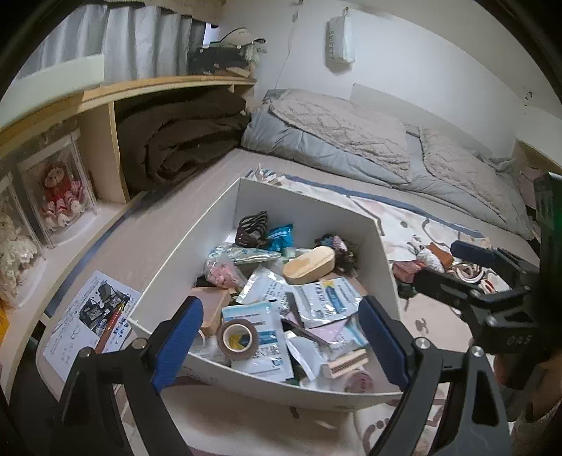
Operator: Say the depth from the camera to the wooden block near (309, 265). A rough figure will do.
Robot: That's 0.31 m.
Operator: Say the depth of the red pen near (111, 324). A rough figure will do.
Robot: That's 0.23 m.
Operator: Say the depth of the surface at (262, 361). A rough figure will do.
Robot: That's 0.21 m.
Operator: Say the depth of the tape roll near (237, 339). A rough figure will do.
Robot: That's 0.21 m.
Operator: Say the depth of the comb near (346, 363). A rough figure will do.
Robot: That's 0.21 m.
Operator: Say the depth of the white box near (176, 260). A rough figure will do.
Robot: That's 0.22 m.
